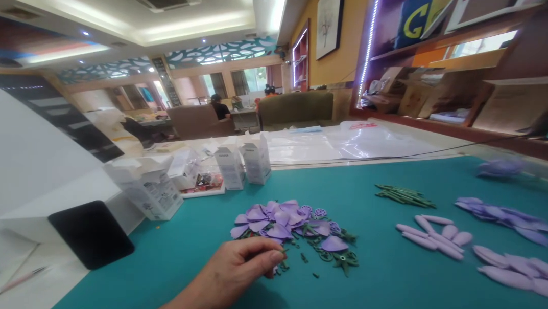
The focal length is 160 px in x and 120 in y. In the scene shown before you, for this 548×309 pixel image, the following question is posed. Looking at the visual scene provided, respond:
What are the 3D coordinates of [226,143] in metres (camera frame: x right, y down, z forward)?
(-0.153, -0.045, 0.503)

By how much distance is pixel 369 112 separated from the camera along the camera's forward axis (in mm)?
1330

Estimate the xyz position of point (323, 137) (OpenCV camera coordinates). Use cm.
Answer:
(29.2, -13.5, 100.8)

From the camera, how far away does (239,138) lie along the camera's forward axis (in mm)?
513

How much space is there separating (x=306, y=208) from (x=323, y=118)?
1.480m

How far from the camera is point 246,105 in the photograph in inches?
165.40

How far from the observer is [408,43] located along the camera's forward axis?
96.3 cm

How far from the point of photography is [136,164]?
15.11 inches

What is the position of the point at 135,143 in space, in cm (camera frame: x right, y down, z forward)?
(-84.6, -9.3, 88.6)

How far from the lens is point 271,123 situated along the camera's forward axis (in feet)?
5.580

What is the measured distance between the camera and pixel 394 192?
1.527 ft

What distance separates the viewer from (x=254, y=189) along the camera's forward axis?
1.723ft

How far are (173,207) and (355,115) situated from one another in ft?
5.263

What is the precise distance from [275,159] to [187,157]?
0.399 meters

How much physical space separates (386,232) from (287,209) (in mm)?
202

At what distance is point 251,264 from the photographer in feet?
0.609
